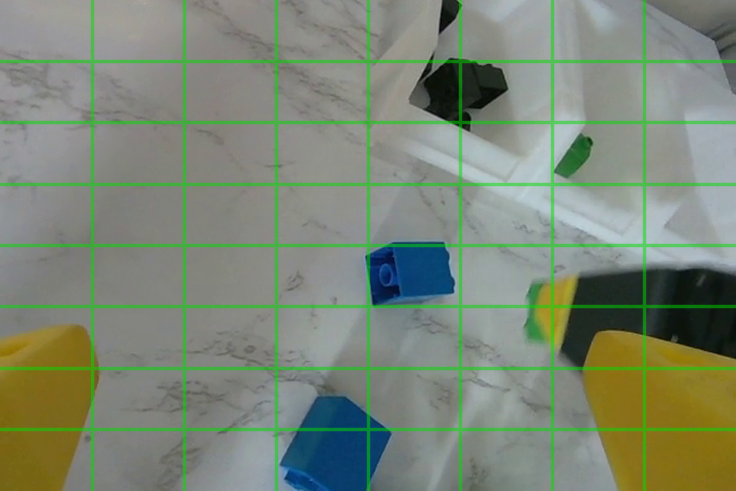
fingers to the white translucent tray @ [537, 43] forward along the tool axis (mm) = 313
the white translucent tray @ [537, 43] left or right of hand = right
